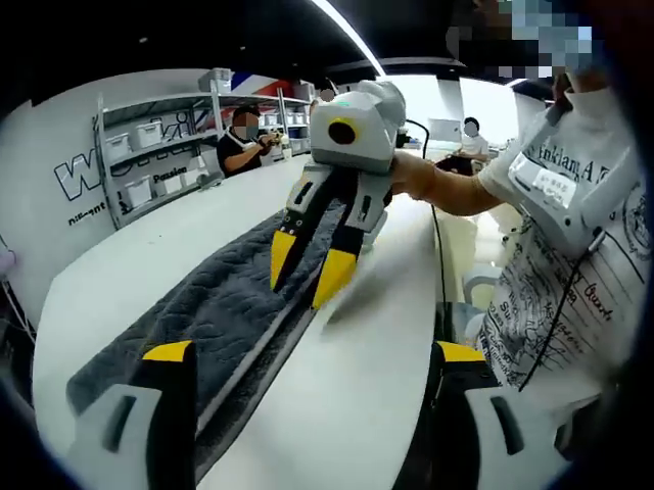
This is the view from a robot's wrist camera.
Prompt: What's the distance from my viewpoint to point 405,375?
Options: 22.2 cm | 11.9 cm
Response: 11.9 cm

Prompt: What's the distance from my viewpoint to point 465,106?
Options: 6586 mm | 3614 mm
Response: 3614 mm

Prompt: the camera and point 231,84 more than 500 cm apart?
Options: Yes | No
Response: No

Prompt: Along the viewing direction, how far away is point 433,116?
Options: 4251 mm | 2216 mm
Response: 4251 mm

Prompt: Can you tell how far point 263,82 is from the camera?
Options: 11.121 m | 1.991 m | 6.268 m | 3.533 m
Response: 3.533 m

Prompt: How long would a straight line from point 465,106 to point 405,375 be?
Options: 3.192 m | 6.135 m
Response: 6.135 m

